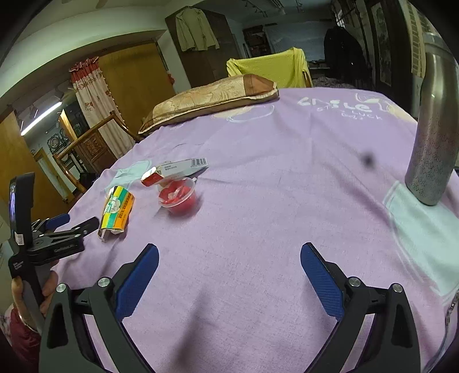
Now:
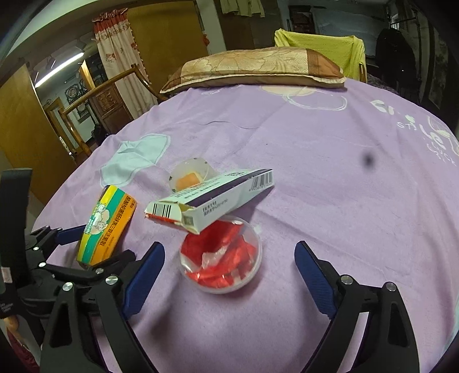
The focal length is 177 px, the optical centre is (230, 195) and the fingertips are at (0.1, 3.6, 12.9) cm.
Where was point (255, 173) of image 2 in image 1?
[193, 159]
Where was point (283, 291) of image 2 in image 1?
[212, 208]
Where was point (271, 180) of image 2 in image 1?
[205, 163]
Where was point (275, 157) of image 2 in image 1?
[213, 155]
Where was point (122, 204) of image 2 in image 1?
[127, 197]
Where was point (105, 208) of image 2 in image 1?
[117, 199]
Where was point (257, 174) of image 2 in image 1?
[194, 158]
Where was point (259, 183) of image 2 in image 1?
[196, 163]
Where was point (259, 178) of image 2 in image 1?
[195, 160]
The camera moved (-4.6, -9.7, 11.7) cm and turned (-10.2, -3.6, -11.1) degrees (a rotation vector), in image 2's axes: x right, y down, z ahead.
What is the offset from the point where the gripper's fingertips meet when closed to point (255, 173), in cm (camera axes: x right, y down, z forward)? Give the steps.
Same point in image 1: (193, 159)
Lens distortion: too large to triangulate
Depth by eye ≈ 14.7 cm
Right of the camera = (x - centre x) · depth / focal length = (255 - 230) · 14.7 / 177 = 2.1 cm
Down from the camera = (y - centre y) · depth / focal length = (173 - 195) · 14.7 / 177 = -1.8 cm
Offset = (right, down, depth) - fingertips = (2.1, -1.8, 14.7) - (0.1, 3.6, 12.9) = (2.0, -5.4, 1.8) cm
Would closing now pinch that exact spot? no
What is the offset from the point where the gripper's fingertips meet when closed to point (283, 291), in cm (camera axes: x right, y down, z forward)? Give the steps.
Same point in image 1: (212, 208)
Lens distortion: too large to triangulate
Depth by eye ≈ 11.0 cm
Right of the camera ≈ 3.8 cm
Down from the camera ≈ 6.9 cm
Offset = (right, down, depth) - fingertips = (3.8, 6.9, 11.0) - (0.1, 3.6, 12.9) = (3.7, 3.3, -1.9) cm
Would closing now pinch that exact spot? no
